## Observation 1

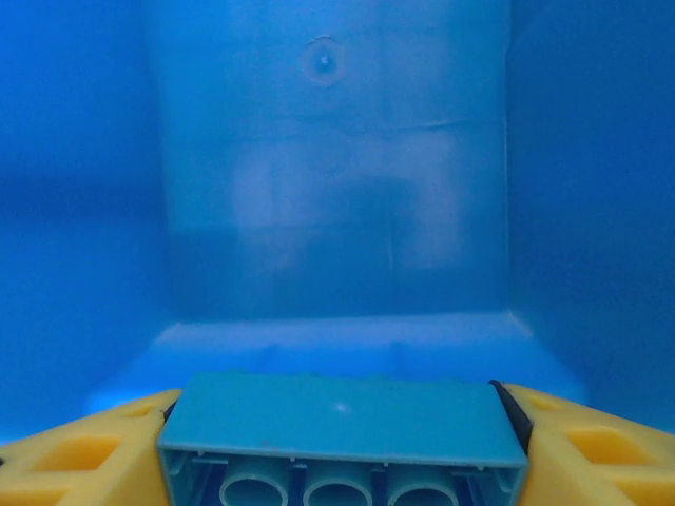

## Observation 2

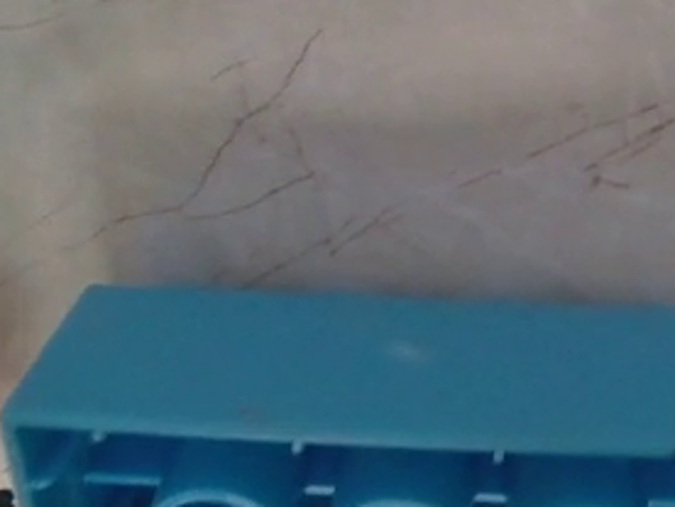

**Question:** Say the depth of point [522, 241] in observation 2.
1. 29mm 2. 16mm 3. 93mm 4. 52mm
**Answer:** 3

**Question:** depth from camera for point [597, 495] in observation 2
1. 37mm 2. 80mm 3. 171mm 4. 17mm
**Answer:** 2

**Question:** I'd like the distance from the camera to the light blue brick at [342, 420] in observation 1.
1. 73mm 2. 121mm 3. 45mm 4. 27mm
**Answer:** 1

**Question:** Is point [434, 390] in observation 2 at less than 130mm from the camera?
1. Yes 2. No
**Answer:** 1

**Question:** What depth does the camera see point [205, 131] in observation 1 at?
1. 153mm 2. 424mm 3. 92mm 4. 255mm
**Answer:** 1

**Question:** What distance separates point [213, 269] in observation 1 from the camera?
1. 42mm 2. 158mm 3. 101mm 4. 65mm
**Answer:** 2

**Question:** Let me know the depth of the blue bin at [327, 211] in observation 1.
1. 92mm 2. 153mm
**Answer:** 2

